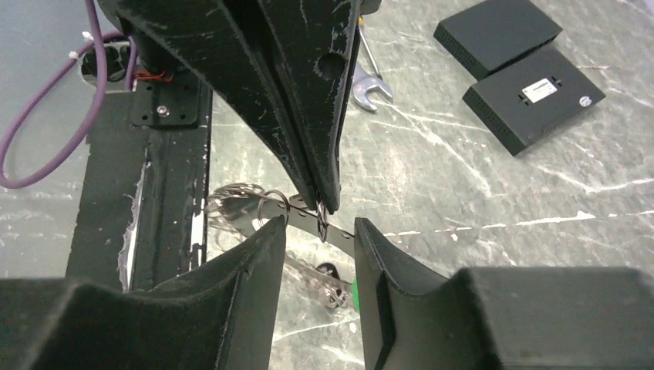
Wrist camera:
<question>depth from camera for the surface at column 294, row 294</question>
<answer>31.5 cm</answer>
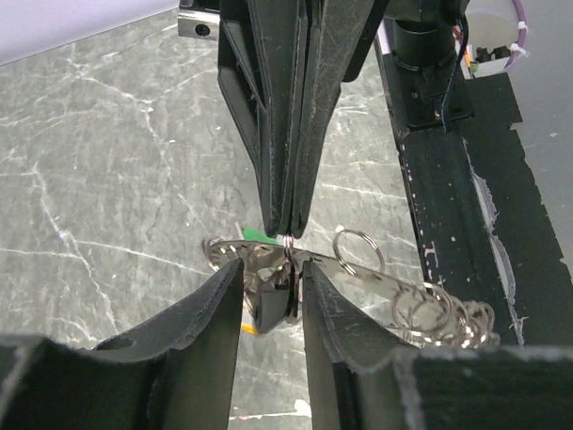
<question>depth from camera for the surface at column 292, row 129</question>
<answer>12.2 cm</answer>
